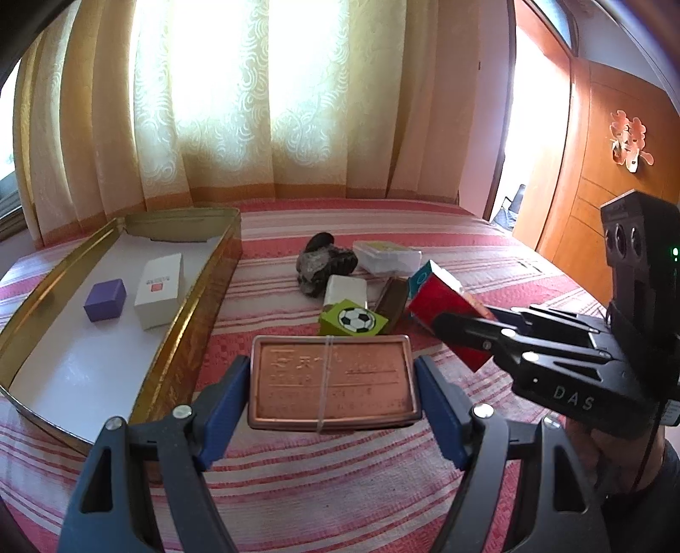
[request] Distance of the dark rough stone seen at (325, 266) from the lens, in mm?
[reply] 244 millimetres
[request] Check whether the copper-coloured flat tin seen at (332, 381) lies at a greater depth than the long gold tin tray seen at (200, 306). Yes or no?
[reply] no
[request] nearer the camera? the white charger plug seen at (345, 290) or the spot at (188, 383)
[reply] the spot at (188, 383)
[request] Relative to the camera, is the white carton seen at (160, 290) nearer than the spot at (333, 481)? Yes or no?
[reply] no
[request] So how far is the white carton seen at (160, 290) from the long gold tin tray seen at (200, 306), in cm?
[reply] 5.2 centimetres
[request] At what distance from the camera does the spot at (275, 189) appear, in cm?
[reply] 48.2 centimetres
